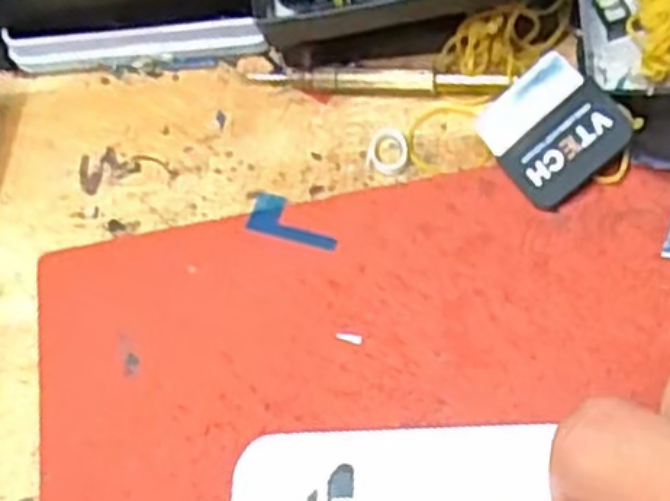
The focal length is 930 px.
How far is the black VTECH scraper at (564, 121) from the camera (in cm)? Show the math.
Edges: (506, 175), (604, 91)
True span ~ 4.1 cm
Apparent span = sqrt((604 - 506)**2 + (175 - 91)**2) = 129 px
Distance from the camera = focal length * true span / apparent span = 930 * 4.1 / 129 = 29.6 cm
